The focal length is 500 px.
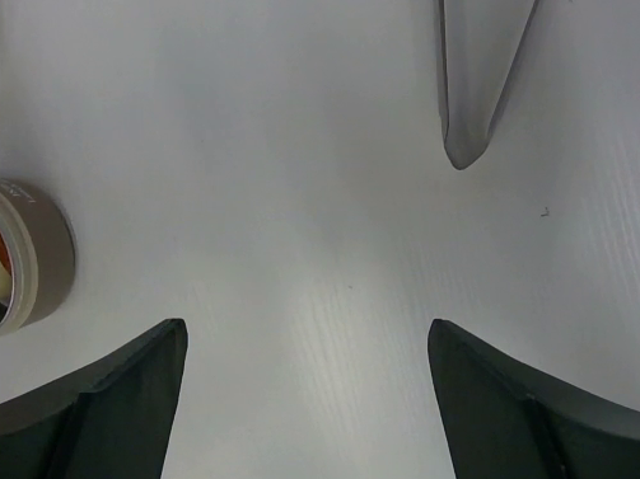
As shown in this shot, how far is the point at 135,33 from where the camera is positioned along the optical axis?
330 mm

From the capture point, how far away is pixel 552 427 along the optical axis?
0.244 feet

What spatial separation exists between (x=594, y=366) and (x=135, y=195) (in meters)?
0.31

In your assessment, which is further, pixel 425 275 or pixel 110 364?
pixel 425 275

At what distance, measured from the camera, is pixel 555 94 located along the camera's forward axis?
259mm

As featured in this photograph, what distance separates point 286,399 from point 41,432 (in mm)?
279

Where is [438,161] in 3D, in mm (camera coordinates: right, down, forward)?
(66, -43, 282)

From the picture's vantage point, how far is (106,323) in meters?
0.38

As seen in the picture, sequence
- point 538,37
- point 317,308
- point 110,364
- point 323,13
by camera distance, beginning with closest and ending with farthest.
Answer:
point 110,364 → point 538,37 → point 323,13 → point 317,308

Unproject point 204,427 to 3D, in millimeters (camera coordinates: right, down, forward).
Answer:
(-86, 140, 361)

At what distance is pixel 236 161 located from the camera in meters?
0.32

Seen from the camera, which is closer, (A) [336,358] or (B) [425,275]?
(B) [425,275]

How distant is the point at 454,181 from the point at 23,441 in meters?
0.25

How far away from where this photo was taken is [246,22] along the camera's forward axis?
0.31 meters

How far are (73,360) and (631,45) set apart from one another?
0.42 m

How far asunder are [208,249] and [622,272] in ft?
0.81

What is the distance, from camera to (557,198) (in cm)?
26.6

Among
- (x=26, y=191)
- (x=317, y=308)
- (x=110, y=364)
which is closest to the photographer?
(x=110, y=364)

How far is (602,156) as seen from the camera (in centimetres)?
25.7

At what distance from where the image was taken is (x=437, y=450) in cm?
30.7

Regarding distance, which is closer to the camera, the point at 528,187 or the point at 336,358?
the point at 528,187

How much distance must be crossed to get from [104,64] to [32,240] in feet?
0.43

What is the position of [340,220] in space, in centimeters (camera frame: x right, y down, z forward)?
(1.2, -1.1, 30.5)
